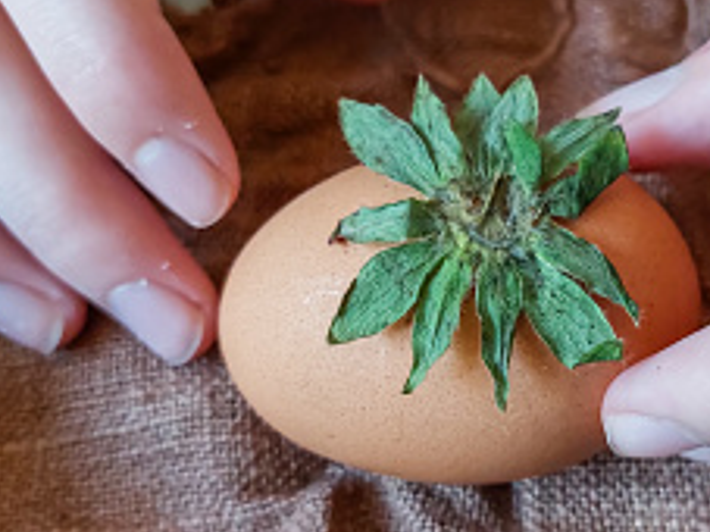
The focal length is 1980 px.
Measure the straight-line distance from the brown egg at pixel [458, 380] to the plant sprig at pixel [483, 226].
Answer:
1.9 cm
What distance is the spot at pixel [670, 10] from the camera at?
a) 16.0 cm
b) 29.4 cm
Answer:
b) 29.4 cm
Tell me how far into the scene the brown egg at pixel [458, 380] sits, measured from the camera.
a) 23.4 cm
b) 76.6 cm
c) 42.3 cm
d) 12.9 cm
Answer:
a) 23.4 cm
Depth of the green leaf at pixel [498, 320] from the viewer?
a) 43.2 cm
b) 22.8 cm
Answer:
b) 22.8 cm
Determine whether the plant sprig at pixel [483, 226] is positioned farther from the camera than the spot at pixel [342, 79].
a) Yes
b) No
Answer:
b) No
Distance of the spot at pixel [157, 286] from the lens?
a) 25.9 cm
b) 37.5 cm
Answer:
a) 25.9 cm
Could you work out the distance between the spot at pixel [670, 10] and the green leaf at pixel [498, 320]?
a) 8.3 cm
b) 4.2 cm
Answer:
a) 8.3 cm
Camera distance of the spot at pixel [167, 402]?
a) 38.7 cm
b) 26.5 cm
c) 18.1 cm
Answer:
b) 26.5 cm
